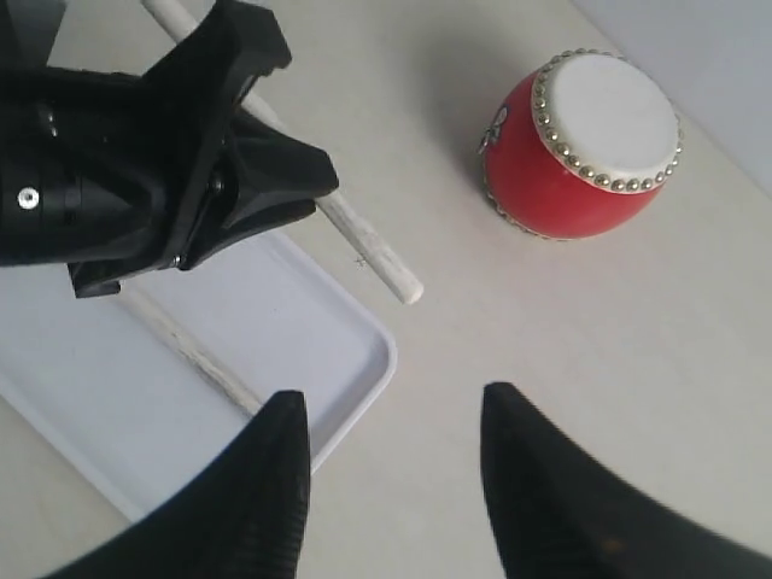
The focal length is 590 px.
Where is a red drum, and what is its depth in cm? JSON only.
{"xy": [580, 147], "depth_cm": 41.5}
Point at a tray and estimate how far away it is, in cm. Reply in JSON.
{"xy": [129, 413], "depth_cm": 37.5}
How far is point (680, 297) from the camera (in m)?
0.52
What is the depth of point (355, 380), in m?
0.42
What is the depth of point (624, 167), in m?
0.42
